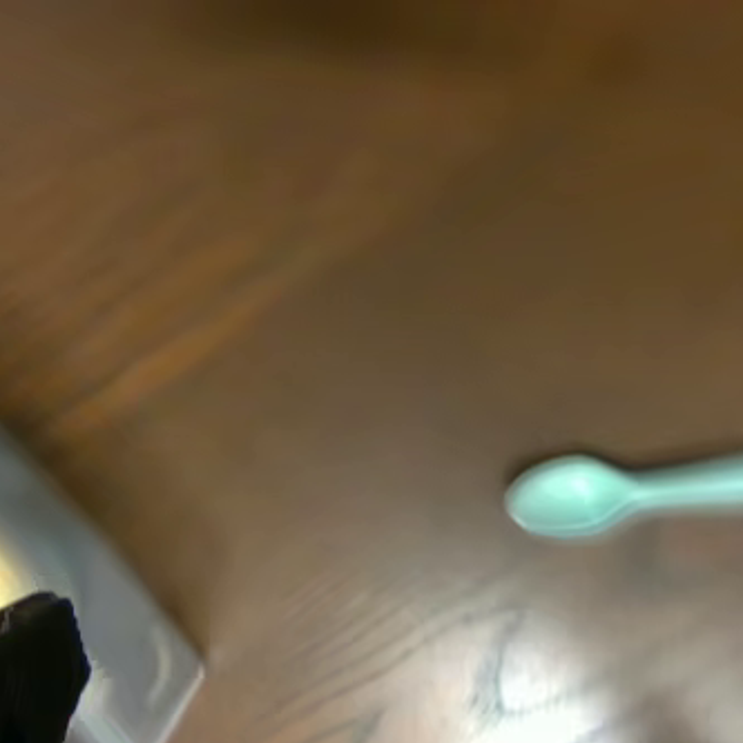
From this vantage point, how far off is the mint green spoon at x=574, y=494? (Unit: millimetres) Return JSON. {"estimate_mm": 324}
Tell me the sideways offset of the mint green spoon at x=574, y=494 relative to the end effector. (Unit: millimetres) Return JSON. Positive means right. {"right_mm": 69}
